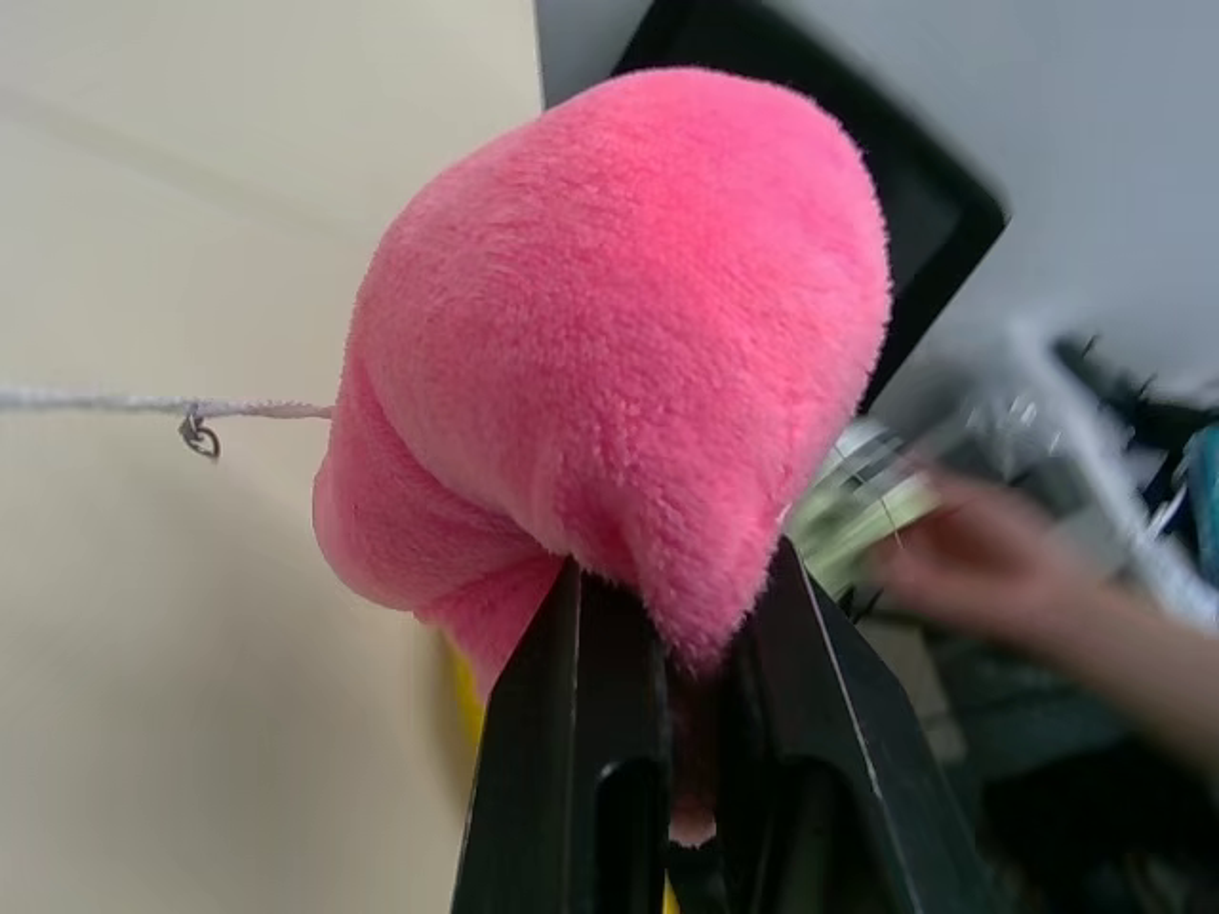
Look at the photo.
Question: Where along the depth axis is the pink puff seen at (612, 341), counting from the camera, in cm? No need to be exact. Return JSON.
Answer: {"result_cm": 6}

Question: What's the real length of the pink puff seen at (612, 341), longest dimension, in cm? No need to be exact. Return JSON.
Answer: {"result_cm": 8}

